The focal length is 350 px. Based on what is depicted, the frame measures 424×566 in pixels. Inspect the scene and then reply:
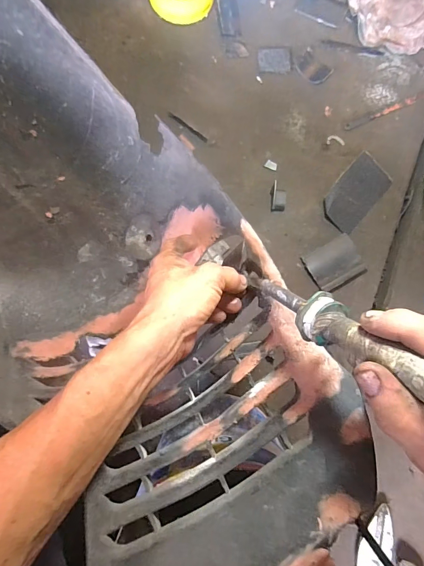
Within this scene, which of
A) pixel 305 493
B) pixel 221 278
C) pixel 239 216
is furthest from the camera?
pixel 239 216

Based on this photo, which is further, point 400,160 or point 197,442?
point 400,160

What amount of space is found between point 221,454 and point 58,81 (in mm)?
525

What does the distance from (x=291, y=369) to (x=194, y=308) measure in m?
0.099

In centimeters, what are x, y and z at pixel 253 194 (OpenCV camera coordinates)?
(6.4, -13.5, 52.5)

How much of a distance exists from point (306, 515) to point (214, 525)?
65 mm

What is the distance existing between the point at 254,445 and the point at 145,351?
11.3 cm

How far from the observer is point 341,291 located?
0.515 meters

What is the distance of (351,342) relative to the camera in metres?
0.205

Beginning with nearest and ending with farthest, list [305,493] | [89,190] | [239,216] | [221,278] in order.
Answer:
[305,493], [221,278], [239,216], [89,190]

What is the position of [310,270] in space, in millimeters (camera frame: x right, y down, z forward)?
(149, -19, 514)

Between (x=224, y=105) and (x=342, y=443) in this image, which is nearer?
(x=342, y=443)

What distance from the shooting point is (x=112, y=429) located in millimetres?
246

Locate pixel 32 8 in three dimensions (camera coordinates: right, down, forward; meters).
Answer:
(-0.232, -0.356, 0.454)

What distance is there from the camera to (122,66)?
541mm

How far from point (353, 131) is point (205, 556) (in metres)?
0.571

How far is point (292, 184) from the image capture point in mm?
533

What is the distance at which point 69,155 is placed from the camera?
517 millimetres

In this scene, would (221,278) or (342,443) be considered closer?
(342,443)

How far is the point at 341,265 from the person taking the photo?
0.510m

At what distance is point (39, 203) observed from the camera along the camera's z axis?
52.3cm

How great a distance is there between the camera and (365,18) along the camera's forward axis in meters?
0.542

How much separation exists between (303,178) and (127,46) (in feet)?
1.132
